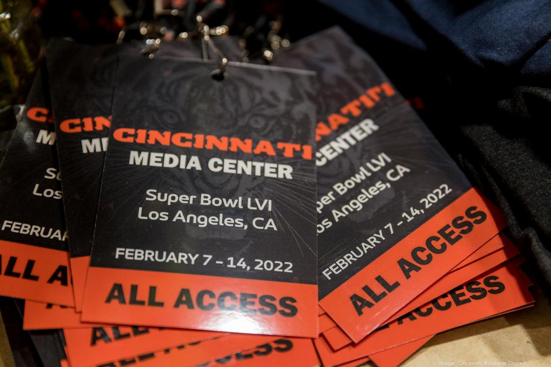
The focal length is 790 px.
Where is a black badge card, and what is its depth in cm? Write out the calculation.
Position in the image: (380, 190)
Edge pixels: (340, 29), (407, 302)
Size in pixels = sqrt((407 - 340)^2 + (302 - 29)^2) = 281 px
True size ≈ 12.3 cm
Depth = focal length * true size / size in pixels = 790 * 12.3 / 281 = 34.6 cm
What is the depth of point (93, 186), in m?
0.329
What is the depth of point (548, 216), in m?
0.313
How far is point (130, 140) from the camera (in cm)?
33.8
